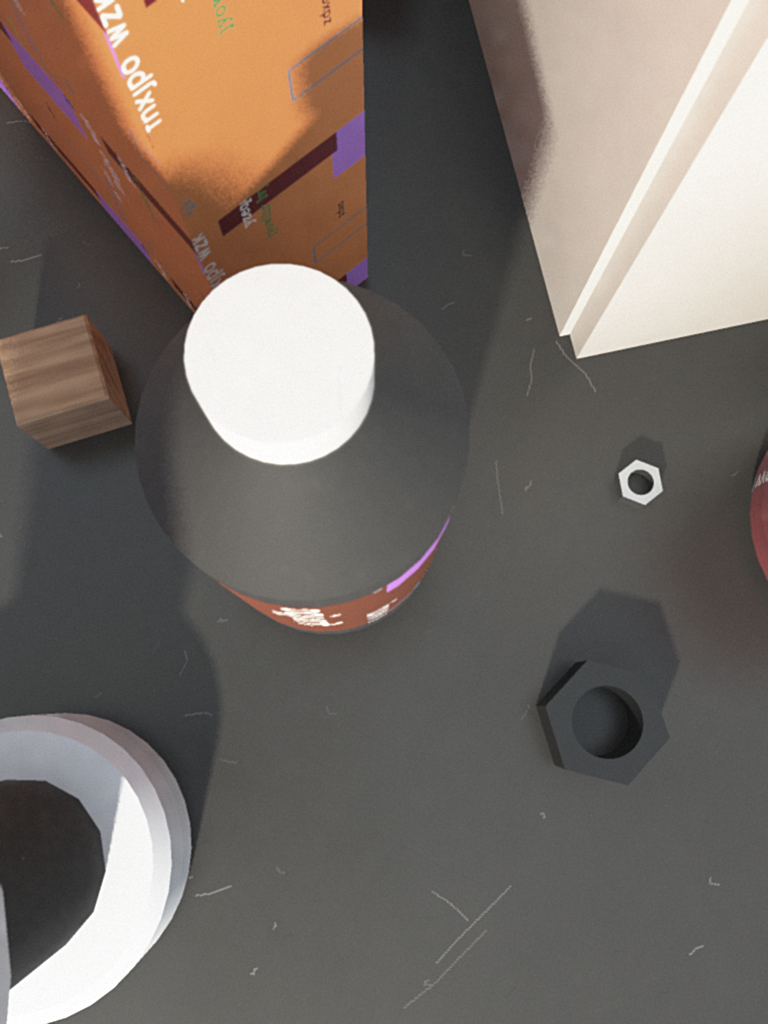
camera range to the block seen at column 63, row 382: 27.6 cm
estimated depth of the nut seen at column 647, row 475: 29.7 cm
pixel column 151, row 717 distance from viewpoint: 28.5 cm
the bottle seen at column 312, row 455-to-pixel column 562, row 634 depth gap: 13.7 cm
